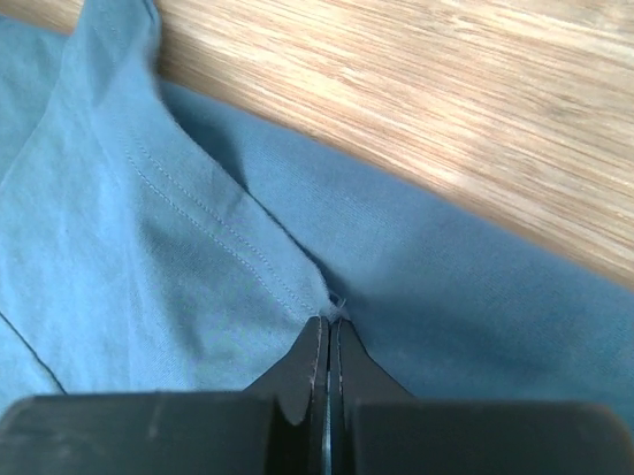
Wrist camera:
Input: What distance lies between the blue-grey cloth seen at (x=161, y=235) and the tips of the gripper? Report lengths in cm.
Output: ~7.8 cm
